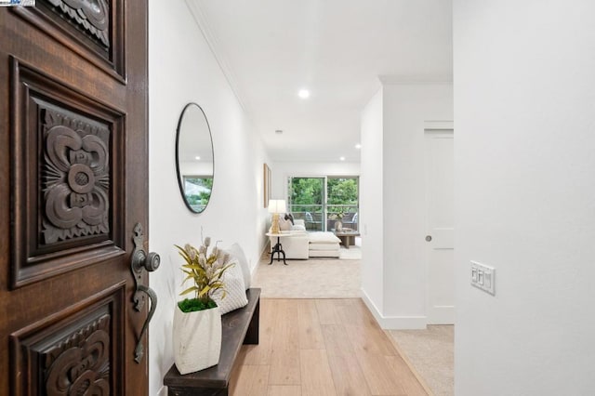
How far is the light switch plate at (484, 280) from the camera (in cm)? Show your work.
Opposite edges: (470, 262), (494, 295)
Actual size ~ 18.0 cm
Size in the image = sqrt((494 - 470)**2 + (295 - 262)**2) = 41 px
Focal length ~ 280 px
Distance = focal length * actual size / size in the image = 280 * 18.0 / 41 = 122.9 cm
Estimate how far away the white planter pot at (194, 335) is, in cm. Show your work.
Opposite edges: (197, 310), (197, 371)
Actual size ~ 30.0 cm
Size in the image = 371 - 310 = 61 px
Distance = focal length * actual size / size in the image = 280 * 30.0 / 61 = 137.7 cm
